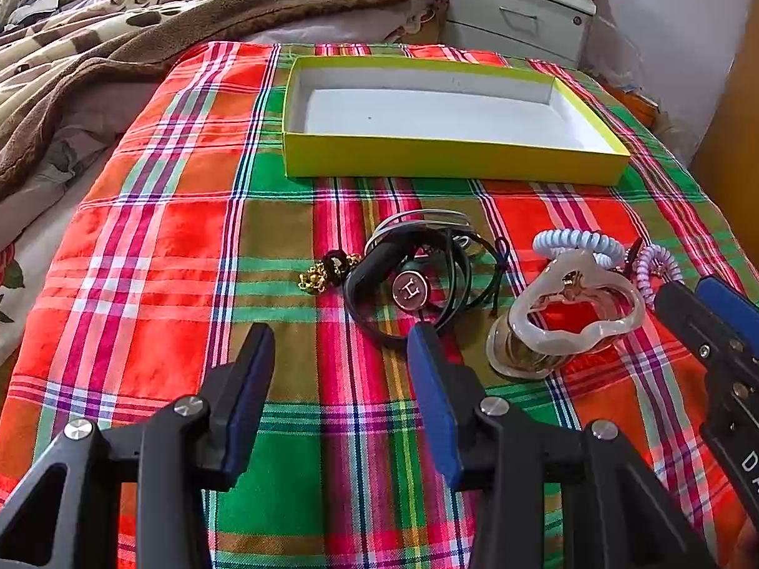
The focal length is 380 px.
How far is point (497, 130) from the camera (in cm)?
30.9
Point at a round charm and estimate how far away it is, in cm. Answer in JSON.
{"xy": [408, 288], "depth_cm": 18.3}
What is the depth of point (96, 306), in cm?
17.4
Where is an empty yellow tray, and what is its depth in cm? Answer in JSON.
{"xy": [455, 163], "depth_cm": 24.8}
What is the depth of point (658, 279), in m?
0.197
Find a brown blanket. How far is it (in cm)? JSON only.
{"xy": [34, 85], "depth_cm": 46.9}
